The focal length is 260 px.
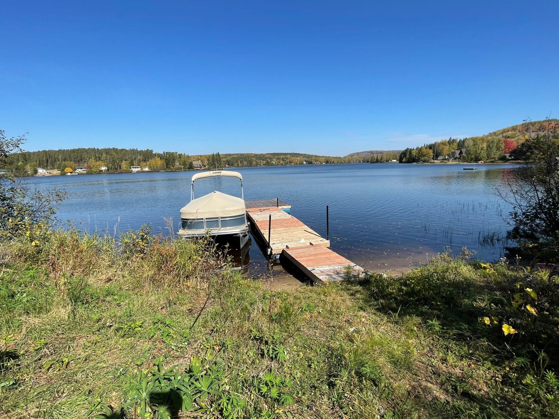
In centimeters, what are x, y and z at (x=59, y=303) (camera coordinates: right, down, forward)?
(-301, 129, 352)

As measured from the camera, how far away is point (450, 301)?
4.20 metres

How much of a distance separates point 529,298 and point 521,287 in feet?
3.91

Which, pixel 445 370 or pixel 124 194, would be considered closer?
pixel 445 370

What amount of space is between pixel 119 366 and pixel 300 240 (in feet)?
29.2

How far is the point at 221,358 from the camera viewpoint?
2760mm

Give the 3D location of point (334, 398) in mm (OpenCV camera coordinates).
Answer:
(506, 1750, 2370)

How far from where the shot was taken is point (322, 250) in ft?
32.2

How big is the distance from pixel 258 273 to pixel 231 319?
6540mm

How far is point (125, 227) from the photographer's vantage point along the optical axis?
16.7 meters

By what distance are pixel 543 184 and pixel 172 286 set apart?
10.4 metres

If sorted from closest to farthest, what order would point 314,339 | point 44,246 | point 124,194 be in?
point 314,339
point 44,246
point 124,194

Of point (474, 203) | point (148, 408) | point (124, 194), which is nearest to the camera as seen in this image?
point (148, 408)

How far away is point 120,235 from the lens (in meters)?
6.17

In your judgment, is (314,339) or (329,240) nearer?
(314,339)

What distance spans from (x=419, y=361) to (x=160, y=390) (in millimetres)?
2645

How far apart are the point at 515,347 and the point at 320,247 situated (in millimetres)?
7468

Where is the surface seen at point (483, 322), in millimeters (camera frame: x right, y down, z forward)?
(2638, 1463, 3322)

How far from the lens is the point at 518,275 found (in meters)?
4.99

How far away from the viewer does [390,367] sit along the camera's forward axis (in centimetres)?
275

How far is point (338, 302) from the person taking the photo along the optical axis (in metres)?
4.77

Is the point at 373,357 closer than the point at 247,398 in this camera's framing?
No

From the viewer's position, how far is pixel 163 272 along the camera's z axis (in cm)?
509
